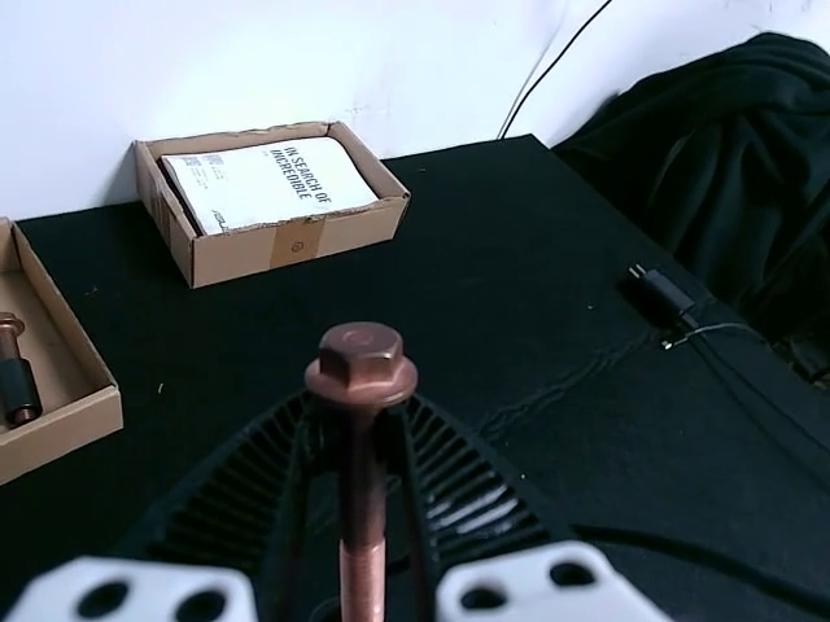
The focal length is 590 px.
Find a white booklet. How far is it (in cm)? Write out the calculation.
Location: (298, 178)
Edges: (181, 195), (358, 173)
Apparent size = √((358 - 181)² + (195 - 173)²) = 178 px
Actual size ≈ 13.5 cm
Depth = focal length × actual size / apparent size = 590 × 13.5 / 178 = 44.7 cm
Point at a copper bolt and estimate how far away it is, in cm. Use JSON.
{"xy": [361, 375], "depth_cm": 11.1}
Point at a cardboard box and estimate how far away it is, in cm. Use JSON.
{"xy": [228, 255], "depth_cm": 38.7}
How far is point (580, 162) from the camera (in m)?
0.692
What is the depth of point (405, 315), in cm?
43.4
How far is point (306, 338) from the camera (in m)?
0.395
